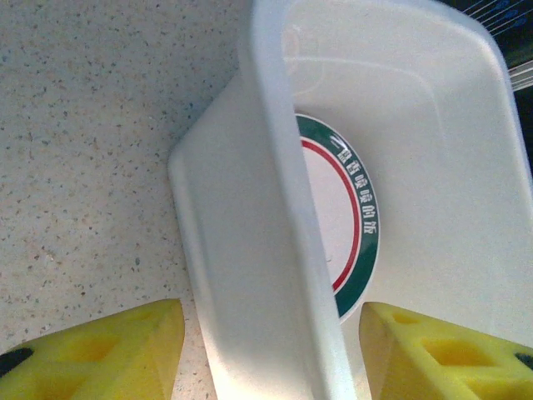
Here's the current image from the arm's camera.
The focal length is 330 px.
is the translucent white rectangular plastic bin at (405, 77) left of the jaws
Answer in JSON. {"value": false}
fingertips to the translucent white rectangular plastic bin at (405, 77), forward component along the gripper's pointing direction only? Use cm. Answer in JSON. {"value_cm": 20.3}
